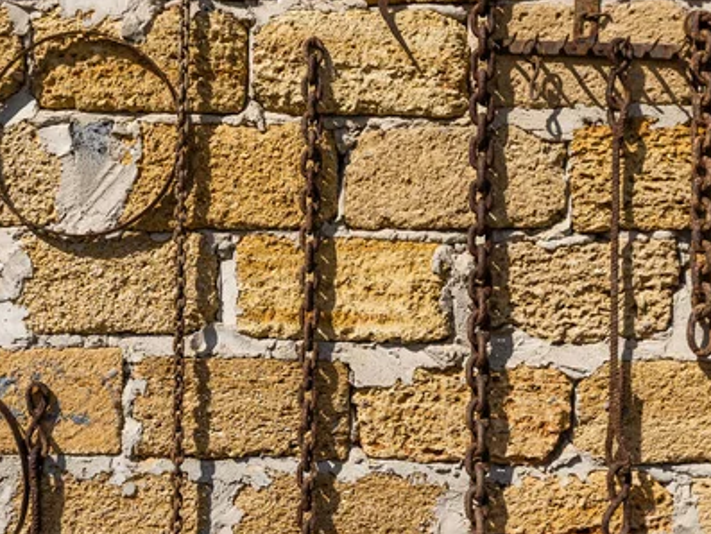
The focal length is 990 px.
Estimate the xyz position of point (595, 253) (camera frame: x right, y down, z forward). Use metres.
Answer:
(0.56, -0.03, 2.36)

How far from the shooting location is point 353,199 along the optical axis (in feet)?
7.68

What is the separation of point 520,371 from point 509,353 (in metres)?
0.05

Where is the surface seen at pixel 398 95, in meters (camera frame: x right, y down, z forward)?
(0.10, -0.40, 2.33)

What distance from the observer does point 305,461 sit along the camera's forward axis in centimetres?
231

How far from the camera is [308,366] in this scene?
7.55 feet

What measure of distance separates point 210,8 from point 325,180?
0.49 metres

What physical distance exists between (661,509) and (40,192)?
1.63m

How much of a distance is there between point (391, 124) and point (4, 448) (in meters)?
1.19

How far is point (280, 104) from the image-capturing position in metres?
2.33

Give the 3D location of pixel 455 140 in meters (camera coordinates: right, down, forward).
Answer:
(0.24, -0.30, 2.35)

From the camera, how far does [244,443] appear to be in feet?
7.68

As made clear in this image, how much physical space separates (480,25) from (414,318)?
695mm

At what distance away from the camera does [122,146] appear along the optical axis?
2.32 metres

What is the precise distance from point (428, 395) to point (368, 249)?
0.37 metres

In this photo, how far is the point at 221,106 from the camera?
7.63 ft

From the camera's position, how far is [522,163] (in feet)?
7.70

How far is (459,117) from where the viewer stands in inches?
92.4
